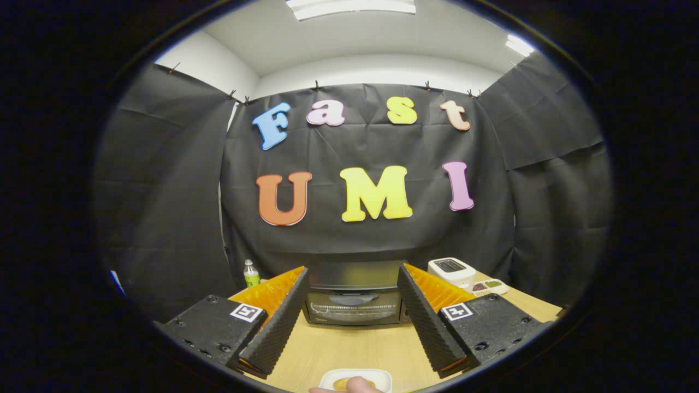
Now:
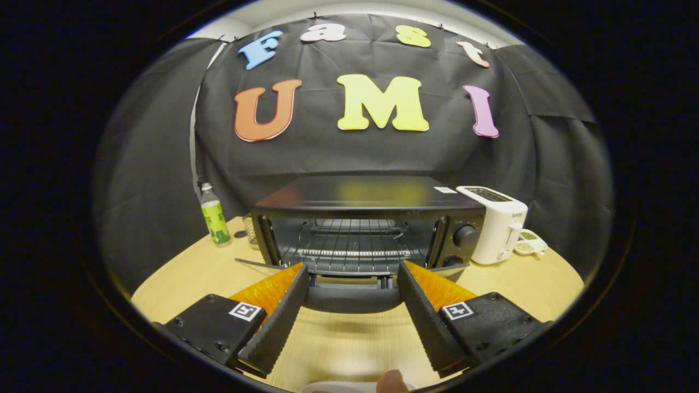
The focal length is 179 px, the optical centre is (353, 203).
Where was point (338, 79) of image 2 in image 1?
[341, 174]
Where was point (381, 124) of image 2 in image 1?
[374, 215]
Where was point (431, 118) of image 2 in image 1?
[414, 204]
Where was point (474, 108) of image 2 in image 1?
[451, 186]
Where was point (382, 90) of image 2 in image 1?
[375, 184]
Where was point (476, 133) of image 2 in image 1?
[452, 209]
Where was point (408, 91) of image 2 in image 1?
[396, 182]
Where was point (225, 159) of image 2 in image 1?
[252, 235]
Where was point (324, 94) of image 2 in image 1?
[330, 188]
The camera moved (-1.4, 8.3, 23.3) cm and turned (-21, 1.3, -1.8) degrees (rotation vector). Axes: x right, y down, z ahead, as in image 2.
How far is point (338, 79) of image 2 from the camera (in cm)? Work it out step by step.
In image 1: (341, 174)
Lens distortion: too large to triangulate
Depth ≈ 53.7 cm
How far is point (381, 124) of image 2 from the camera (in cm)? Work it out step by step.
In image 1: (374, 215)
Lens distortion: too large to triangulate
Depth ≈ 57.7 cm
